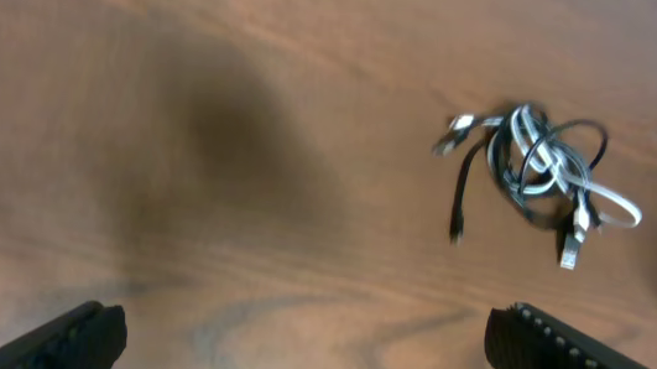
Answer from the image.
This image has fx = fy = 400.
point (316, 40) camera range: 33.6 centimetres
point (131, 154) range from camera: 25.4 centimetres
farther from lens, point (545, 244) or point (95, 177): Point (545, 244)
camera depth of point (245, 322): 25.4 centimetres
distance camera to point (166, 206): 25.4 centimetres
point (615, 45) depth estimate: 51.2 centimetres
